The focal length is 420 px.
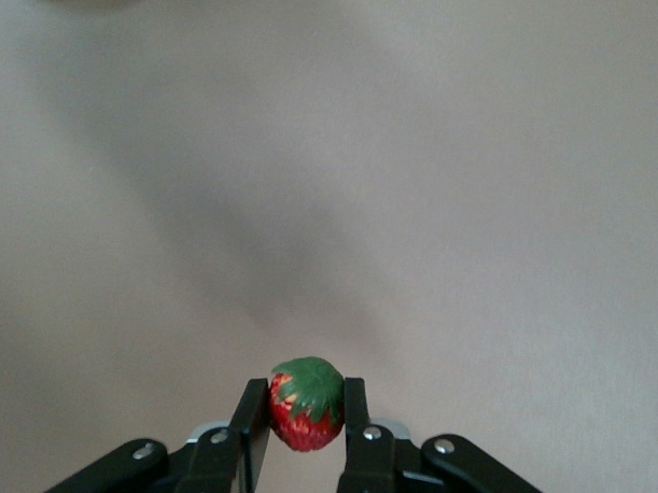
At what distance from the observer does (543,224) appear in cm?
23.5

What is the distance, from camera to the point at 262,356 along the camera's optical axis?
25.6 cm

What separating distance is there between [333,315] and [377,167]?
0.309 ft

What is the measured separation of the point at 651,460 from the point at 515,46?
242mm

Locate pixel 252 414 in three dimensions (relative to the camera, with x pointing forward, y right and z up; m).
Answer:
(0.132, -0.024, -0.054)

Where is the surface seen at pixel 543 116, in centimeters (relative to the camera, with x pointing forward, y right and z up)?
(24.0, 12.5, 7.6)

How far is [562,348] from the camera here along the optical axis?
0.748ft

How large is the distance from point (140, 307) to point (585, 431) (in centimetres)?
27.5

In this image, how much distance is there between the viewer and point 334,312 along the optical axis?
25.1 centimetres

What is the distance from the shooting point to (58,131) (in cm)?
29.9

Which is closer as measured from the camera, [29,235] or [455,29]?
[455,29]

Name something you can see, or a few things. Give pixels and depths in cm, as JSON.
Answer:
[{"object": "strawberry", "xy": [307, 418], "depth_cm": 14.0}]

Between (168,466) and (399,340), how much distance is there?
15.6cm

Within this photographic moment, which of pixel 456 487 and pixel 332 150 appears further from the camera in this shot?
pixel 332 150

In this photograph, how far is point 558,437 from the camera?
0.22 m

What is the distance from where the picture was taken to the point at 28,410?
0.28m

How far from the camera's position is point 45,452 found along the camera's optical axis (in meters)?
0.28

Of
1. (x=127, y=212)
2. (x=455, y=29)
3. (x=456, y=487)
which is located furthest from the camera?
(x=127, y=212)
